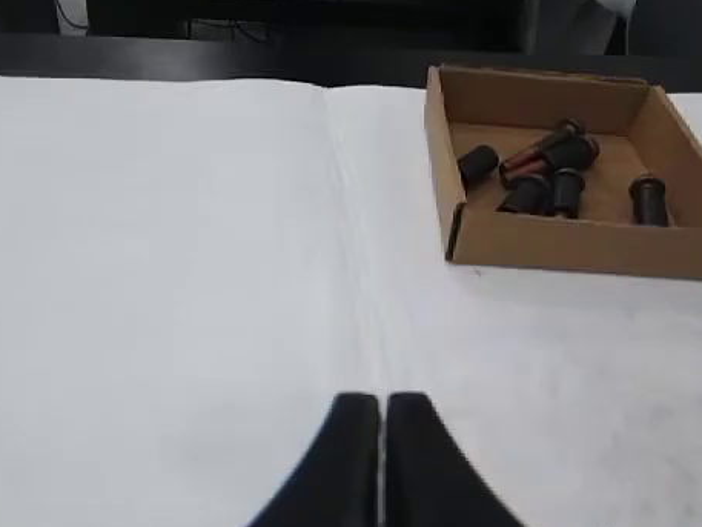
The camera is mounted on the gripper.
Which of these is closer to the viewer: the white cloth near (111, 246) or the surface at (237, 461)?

surface at (237, 461)

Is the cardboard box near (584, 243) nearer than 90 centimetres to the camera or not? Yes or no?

yes

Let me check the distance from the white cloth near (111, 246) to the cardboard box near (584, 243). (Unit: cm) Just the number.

23.9

